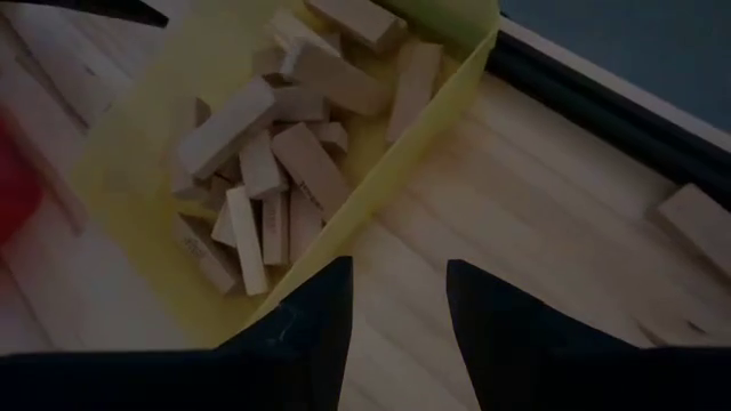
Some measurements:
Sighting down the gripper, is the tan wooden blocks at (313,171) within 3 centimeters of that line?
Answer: No.
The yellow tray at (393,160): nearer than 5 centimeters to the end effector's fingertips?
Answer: No.
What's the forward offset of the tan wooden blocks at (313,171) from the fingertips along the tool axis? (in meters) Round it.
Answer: Still 0.14 meters.
